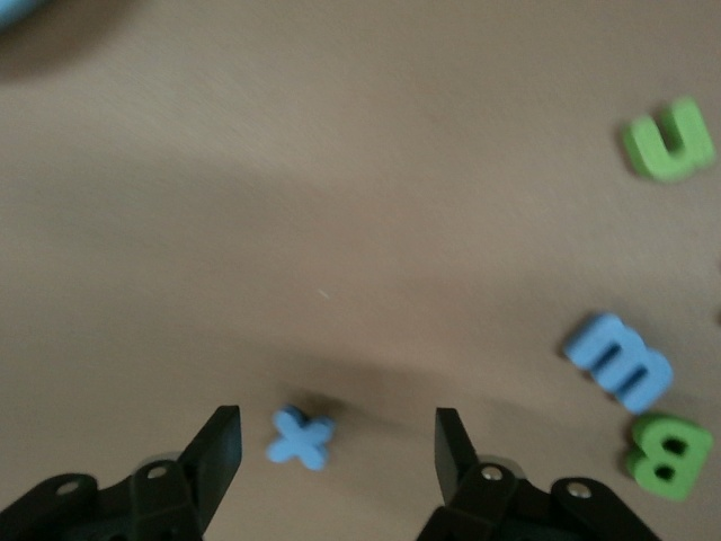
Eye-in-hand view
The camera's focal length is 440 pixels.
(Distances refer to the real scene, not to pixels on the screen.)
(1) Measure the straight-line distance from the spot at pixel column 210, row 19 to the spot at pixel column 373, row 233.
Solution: I'd say 10.7 centimetres.
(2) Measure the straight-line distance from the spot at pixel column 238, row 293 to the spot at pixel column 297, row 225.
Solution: I'd say 3.9 centimetres.
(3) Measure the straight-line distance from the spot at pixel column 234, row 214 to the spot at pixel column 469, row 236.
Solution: I'd say 9.6 centimetres.
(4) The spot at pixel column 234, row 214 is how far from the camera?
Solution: I'd estimate 18.2 centimetres.
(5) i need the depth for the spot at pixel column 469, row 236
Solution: Somewhere near 17.3 centimetres.
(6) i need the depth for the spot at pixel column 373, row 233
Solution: 17.7 centimetres, roughly.
